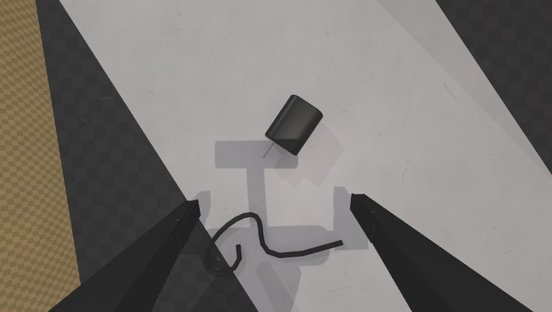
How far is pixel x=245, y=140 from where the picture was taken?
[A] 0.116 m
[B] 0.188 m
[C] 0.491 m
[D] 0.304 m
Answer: B
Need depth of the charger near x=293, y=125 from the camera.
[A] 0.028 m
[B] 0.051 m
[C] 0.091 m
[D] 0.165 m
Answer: D
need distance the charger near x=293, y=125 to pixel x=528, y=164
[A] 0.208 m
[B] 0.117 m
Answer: A
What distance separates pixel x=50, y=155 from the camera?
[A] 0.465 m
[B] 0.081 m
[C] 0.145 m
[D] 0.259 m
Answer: A
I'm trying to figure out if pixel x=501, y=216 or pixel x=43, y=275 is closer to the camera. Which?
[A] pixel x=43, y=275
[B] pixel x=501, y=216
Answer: B
